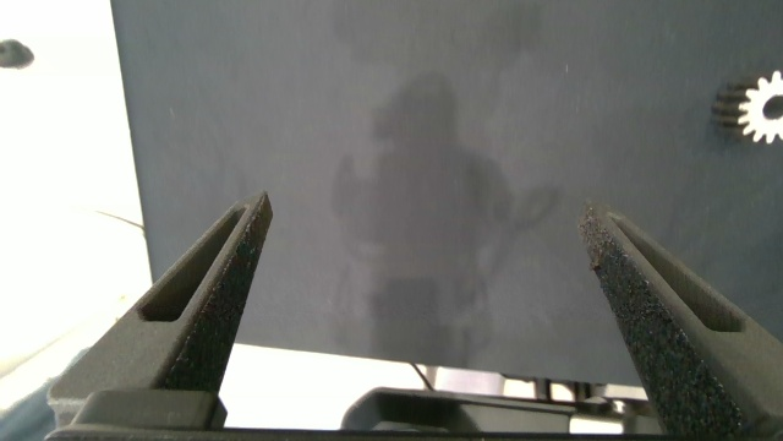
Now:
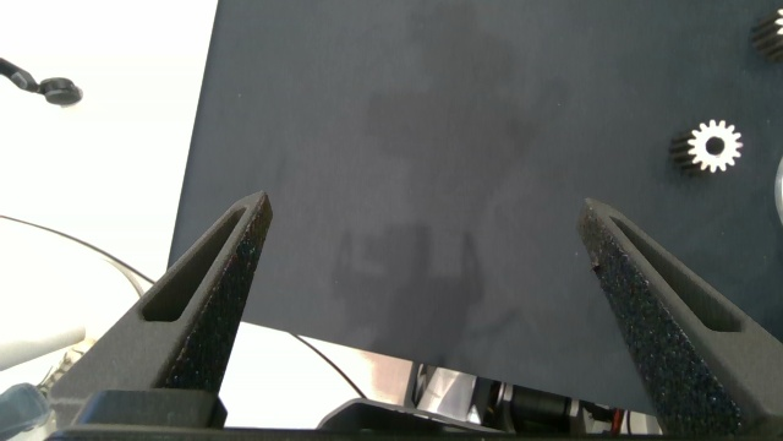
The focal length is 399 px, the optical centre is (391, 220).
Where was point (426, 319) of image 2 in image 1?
[429, 326]
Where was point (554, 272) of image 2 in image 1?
[567, 267]
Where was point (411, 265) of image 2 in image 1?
[406, 275]
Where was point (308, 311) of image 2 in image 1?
[307, 331]
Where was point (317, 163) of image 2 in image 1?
[282, 179]
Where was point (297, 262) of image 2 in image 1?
[285, 285]
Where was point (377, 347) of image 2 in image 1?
[382, 356]
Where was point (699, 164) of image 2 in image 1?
[751, 134]
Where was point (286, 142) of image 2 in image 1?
[242, 159]
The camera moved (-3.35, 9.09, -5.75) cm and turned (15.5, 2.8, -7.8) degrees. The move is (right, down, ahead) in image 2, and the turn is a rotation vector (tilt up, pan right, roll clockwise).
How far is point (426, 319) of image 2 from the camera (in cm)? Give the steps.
Match in image 1: (429, 326)
Lens distortion: small
Without the rotation = (429, 326) rotated by (-15.5, -2.8, 7.8) degrees = (388, 457)
Shift in y = 457 − 319 = 138 px
Pixels from centre = 457 − 220 = 237 px
Depth = (focal length × move down − pixels from centre × move ahead) / shift = (399 × 9.09 − 237 × (-5.75)) / 138 = (3626.91 − (-1362.75)) / 138 = 4989.66 / 138 = 36.2 cm
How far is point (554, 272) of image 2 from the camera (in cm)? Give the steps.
Match in image 1: (567, 267)
Lens distortion: small
Without the rotation = (567, 267) rotated by (-15.5, -2.8, 7.8) degrees = (541, 405)
Shift in y = 405 − 272 = 133 px
Pixels from centre = 405 − 220 = 185 px
Depth = (focal length × move down − pixels from centre × move ahead) / shift = (399 × 9.09 − 185 × (-5.75)) / 133 = (3626.91 − (-1063.75)) / 133 = 4690.66 / 133 = 35.3 cm
